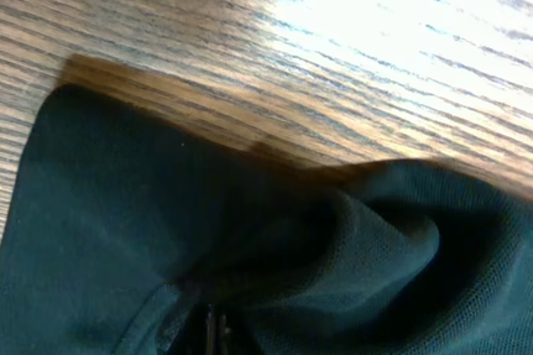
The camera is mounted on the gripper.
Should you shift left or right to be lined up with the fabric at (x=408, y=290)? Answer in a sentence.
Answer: In this image, the fabric at (x=408, y=290) sits on the gripper's right.
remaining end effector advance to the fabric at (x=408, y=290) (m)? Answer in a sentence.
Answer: To be level with the fabric at (x=408, y=290), the gripper must still advance 0.027m.
